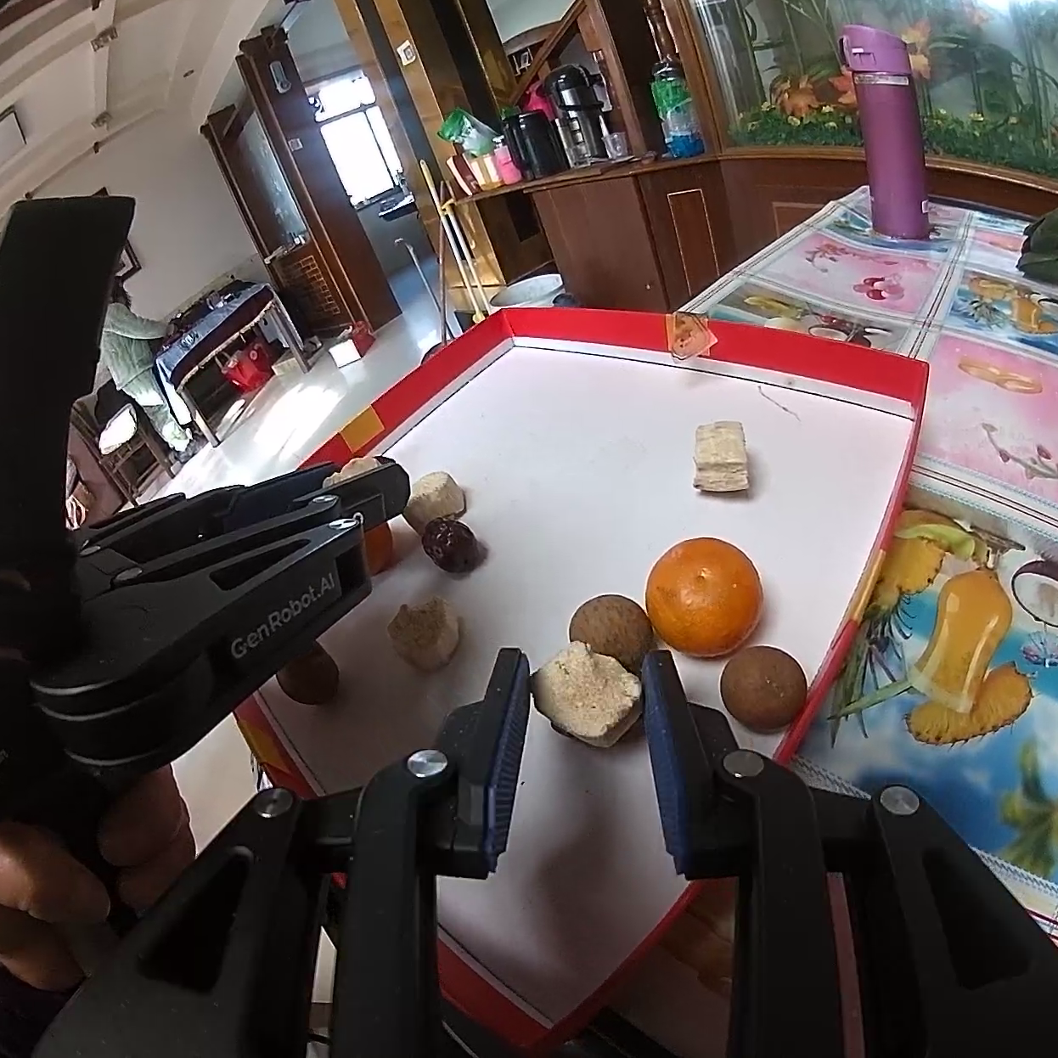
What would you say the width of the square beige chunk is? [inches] 0.8 inches
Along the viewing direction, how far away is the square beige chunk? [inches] 6.9 inches
